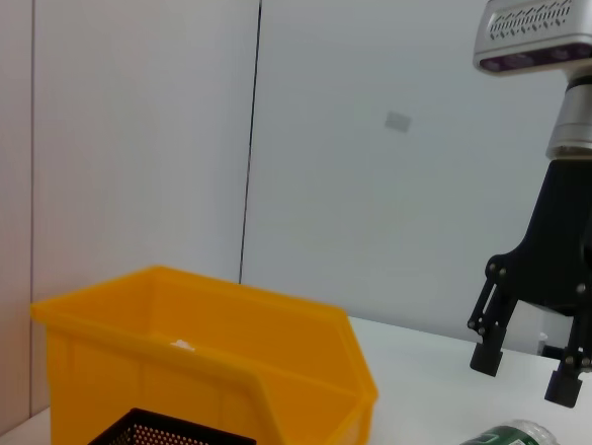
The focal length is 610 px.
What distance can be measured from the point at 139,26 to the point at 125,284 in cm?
23.6

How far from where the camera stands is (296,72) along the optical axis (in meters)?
0.800

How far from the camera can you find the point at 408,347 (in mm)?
731

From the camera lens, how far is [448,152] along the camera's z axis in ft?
2.495

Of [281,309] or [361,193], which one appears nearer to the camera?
[281,309]

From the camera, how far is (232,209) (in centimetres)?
81.2

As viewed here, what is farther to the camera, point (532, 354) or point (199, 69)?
point (532, 354)

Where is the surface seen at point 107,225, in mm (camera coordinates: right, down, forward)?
(-173, 3, 563)

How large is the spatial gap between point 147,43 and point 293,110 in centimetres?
27.0

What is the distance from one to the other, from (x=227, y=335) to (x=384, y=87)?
404 mm

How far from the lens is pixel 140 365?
39.5cm

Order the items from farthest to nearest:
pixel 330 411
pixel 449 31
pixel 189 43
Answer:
pixel 449 31 → pixel 189 43 → pixel 330 411

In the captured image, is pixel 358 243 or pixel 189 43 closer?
pixel 189 43

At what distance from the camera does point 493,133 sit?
0.743 metres

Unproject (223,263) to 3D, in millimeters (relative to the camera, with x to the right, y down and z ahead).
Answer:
(-97, 54, 814)

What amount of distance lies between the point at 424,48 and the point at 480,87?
8.2 cm

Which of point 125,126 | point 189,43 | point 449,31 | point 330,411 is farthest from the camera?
point 449,31

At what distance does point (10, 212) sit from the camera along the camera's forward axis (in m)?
0.452

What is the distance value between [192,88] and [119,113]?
13.2cm

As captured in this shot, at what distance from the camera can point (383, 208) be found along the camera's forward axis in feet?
2.603

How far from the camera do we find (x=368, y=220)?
0.801 metres

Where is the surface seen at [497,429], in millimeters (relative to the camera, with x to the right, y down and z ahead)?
(143, 147, 445)

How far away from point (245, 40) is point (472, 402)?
497 mm
